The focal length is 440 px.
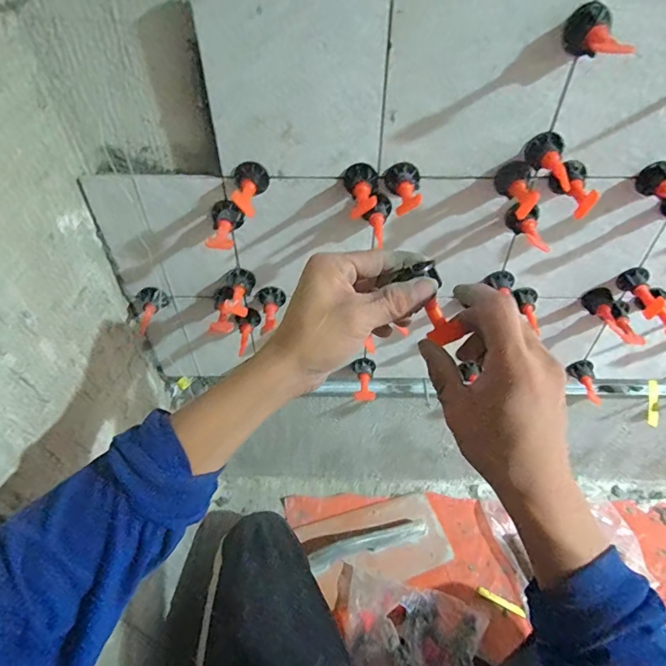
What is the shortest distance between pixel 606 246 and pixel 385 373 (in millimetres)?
309

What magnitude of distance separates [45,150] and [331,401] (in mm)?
496

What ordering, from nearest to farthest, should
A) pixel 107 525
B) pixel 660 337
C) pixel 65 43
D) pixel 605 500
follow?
pixel 107 525, pixel 65 43, pixel 660 337, pixel 605 500

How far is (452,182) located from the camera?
1.395 ft

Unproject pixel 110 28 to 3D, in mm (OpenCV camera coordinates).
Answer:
(-178, -244, 353)

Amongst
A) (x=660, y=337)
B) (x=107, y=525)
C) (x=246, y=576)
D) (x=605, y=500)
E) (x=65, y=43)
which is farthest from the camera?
(x=605, y=500)

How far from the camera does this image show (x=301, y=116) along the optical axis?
1.253 ft

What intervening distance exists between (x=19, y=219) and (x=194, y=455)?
24.0cm

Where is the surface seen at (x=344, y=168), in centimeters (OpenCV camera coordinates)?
(1.1, -15.4, 41.4)

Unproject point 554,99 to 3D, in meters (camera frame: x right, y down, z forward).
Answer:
(0.187, -0.197, 0.372)

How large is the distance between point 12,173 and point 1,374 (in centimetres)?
15.7

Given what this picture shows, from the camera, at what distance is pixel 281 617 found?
598 millimetres

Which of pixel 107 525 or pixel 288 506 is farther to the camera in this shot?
pixel 288 506

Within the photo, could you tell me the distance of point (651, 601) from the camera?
24.7 cm

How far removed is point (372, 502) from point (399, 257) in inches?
27.31

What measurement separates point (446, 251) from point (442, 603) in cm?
60.6

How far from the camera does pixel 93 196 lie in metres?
0.437

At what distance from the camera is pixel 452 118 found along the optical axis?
0.382 metres

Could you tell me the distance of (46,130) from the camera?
386 mm

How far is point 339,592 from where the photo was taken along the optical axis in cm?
77.4

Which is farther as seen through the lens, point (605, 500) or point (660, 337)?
point (605, 500)

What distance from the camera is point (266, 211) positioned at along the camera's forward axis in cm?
44.7

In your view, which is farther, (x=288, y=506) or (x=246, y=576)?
(x=288, y=506)
